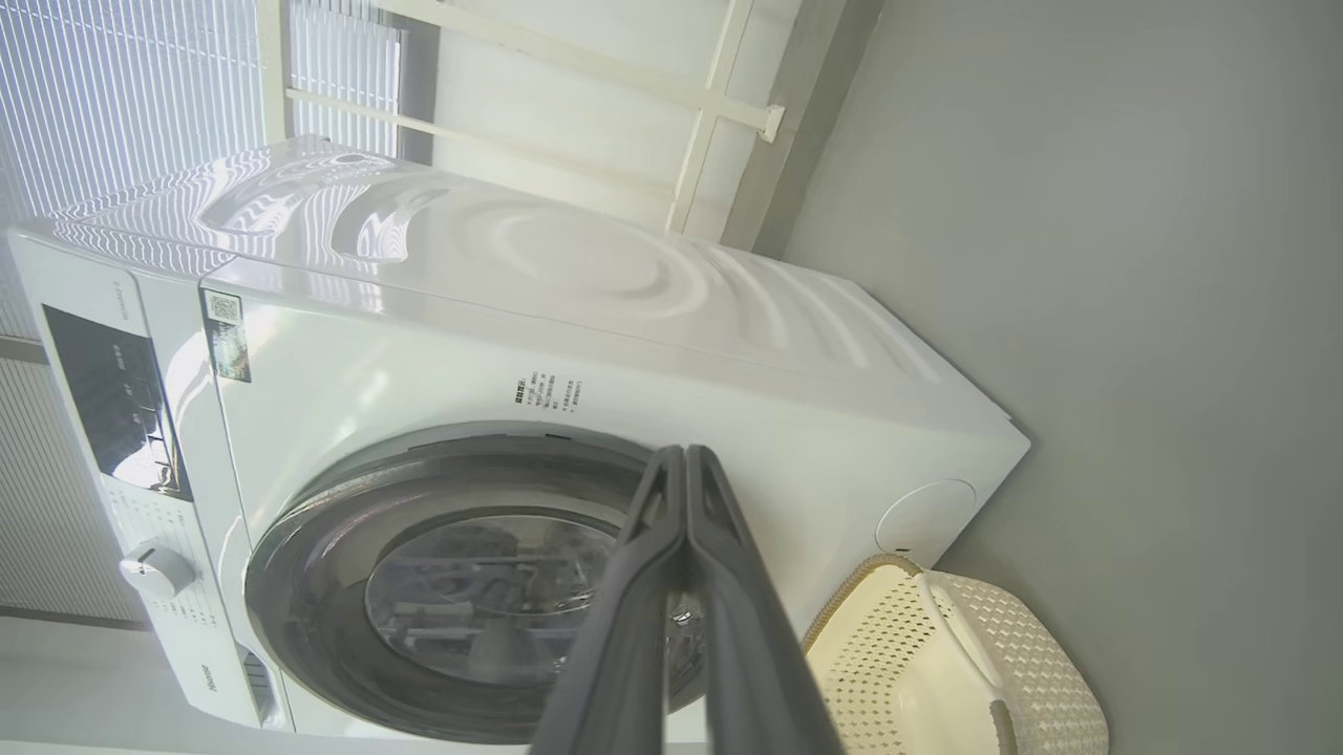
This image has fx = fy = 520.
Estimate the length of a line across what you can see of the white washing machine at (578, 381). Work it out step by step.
Real size ≈ 98.8 cm
Edge pixels: (119, 540), (857, 286)
Apparent size = √((857 - 119)² + (540 - 286)²) = 780 px
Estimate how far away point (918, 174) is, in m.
0.81
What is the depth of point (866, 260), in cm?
90.0
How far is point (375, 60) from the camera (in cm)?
117.8
